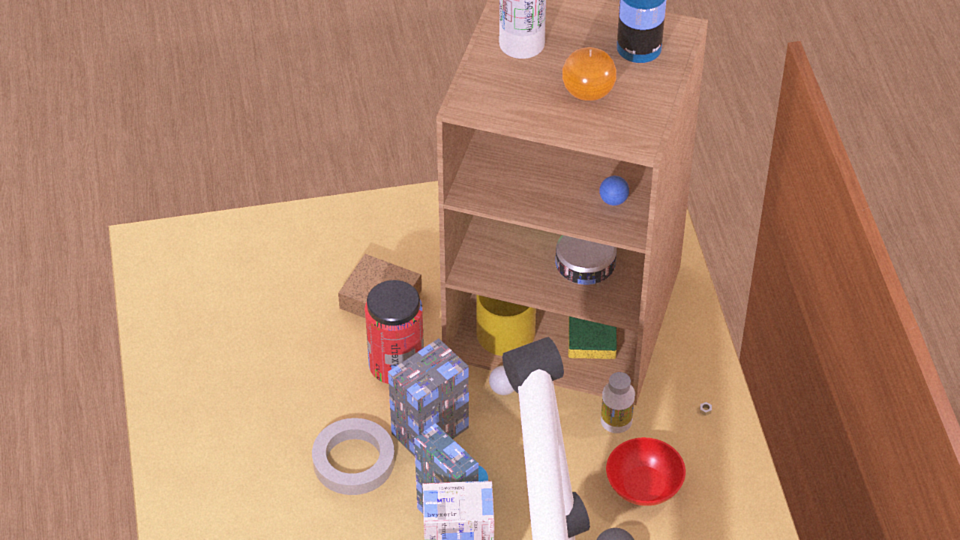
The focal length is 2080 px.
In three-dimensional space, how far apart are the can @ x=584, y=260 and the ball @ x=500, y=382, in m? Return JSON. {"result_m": 0.22}
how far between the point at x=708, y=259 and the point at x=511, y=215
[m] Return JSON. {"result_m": 1.52}
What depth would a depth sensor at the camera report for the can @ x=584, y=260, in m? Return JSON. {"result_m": 2.89}
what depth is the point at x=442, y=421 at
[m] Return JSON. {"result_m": 2.89}
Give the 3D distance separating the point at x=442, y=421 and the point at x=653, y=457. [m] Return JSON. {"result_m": 0.30}
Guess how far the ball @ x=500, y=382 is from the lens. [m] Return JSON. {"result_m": 2.96}
